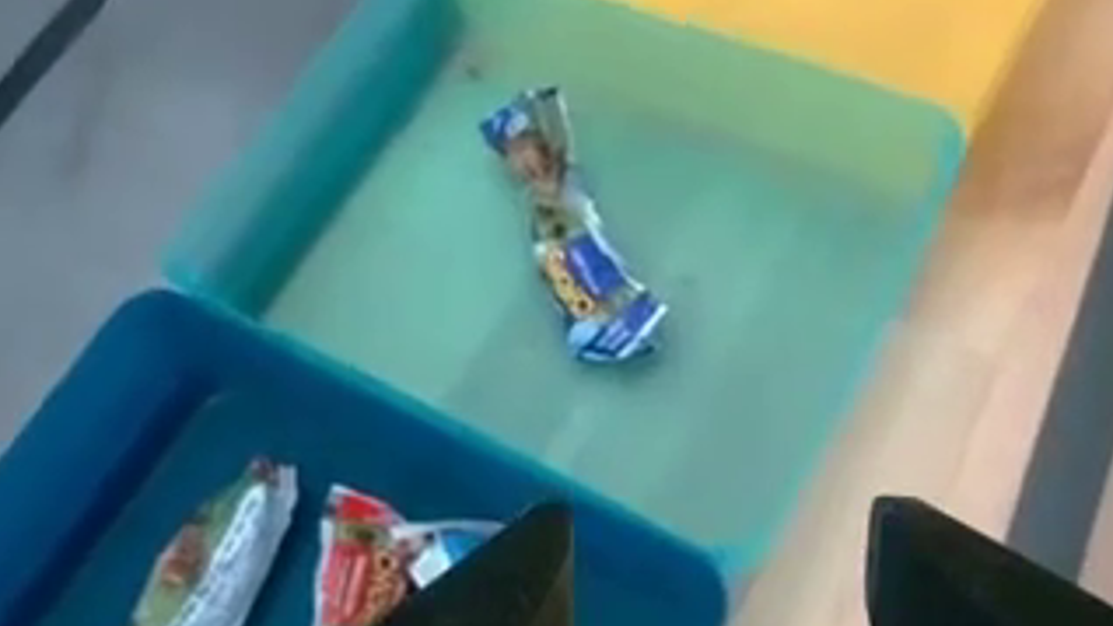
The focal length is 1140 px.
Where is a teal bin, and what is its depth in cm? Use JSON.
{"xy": [764, 166], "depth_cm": 47.9}
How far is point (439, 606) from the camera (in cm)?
8.0
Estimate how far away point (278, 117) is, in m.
0.460
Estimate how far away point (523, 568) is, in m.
0.087
